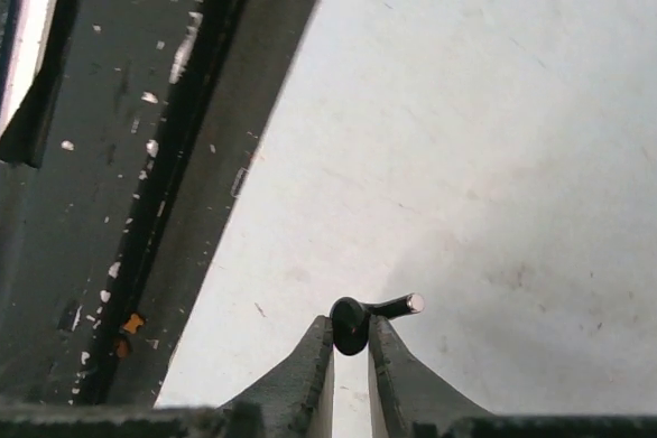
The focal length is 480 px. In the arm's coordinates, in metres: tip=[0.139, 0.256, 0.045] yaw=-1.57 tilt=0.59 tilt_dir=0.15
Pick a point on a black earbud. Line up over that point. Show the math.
Black earbud: at (350, 314)
Spot straight below the gripper: (362, 284)
Error right in the picture ≈ 0.000 m
Error up in the picture ≈ 0.005 m (as if seen from straight overhead; perspective puts the point's pixel below the landing spot)
Picture right, in the arm's axes = (cos(yaw), sin(yaw)) = (cos(-1.57), sin(-1.57)) = (0.001, -1.000)
Picture up, in the arm's axes = (-sin(yaw), cos(yaw)) = (1.000, 0.001)
Move = error right × picture right + error up × picture up = 0.000 × (0.001, -1.000) + 0.005 × (1.000, 0.001) = (0.005, 0.000) m
Goal = tip + move = (0.139, 0.256) + (0.005, 0.000) = (0.144, 0.256) m
Distance to move = √(0.005² + 0.000²) = 0.005 m
Already lined up (within 0.02 m)? 0.005 < 0.02, so yes
